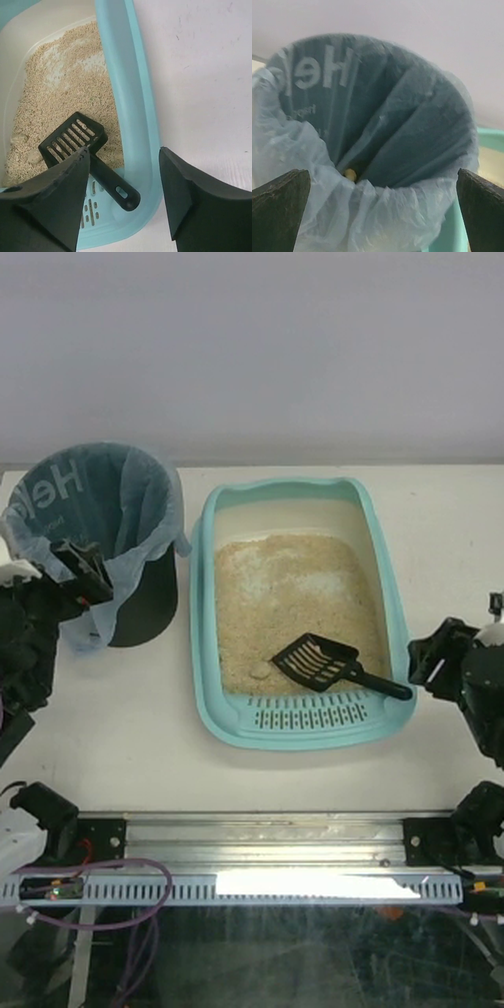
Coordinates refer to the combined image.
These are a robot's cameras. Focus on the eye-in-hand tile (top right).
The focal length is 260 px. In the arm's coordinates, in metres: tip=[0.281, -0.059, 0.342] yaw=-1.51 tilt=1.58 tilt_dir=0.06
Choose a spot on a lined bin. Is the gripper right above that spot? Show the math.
Lined bin: at (302, 147)
Going straight down, the gripper lands at: (347, 229)
Gap right in the image ≈ -0.050 m
Gap up in the image ≈ 0.045 m
Image right, in the arm's axes = (cos(yaw), sin(yaw)) = (cos(-1.51), sin(-1.51)) = (0.061, -0.998)
Image up, in the arm's axes = (-sin(yaw), cos(yaw)) = (0.998, 0.061)
Move = gap right × image right + gap up × image up = -0.050 × (0.061, -0.998) + 0.045 × (0.998, 0.061) = (0.042, 0.053) m
Target = tip + move = (0.281, -0.059) + (0.042, 0.053) = (0.323, -0.006) m
Distance to move = √(0.042² + 0.053²) = 0.068 m
Lined up (within 0.02 m)? 0.068 ≥ 0.02, so no
